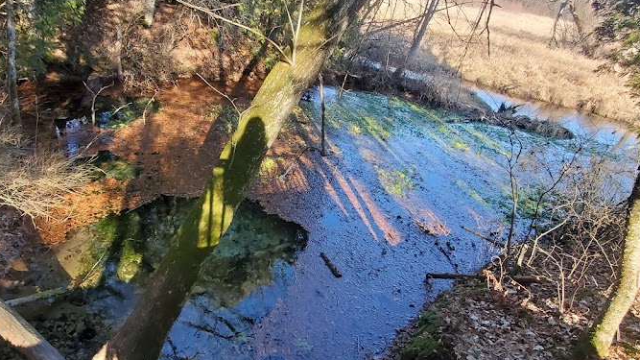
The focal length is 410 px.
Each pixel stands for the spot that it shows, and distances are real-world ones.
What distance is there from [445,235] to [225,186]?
8.76 meters

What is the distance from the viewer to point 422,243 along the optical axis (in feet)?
36.6

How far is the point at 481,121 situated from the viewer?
22.3 meters

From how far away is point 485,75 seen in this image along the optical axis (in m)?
28.2

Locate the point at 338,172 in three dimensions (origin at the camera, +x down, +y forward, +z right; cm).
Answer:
(-23, 1407, 56)

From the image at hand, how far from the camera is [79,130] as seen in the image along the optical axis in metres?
12.1

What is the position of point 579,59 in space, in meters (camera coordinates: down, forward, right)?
(-8.27, 31.04, 17.82)

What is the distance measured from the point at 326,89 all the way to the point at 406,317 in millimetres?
16642

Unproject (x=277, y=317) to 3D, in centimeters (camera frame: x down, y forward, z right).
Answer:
(268, 773, -84)

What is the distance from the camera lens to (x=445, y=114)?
2261 centimetres

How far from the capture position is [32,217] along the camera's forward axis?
778 cm

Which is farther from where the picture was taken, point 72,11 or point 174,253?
point 72,11

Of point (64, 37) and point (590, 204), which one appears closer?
point (590, 204)

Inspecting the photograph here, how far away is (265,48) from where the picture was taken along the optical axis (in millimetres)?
20478

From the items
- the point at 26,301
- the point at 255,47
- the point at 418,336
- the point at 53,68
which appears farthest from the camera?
the point at 255,47

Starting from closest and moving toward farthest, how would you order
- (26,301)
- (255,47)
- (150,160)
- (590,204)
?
(26,301) → (590,204) → (150,160) → (255,47)

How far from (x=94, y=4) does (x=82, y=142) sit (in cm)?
801

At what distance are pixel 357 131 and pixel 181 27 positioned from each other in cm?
905

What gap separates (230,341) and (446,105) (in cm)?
1990

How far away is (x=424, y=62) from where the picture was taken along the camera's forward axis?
2805 cm

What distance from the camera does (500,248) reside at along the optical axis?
1116 centimetres

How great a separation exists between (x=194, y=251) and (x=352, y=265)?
225 inches
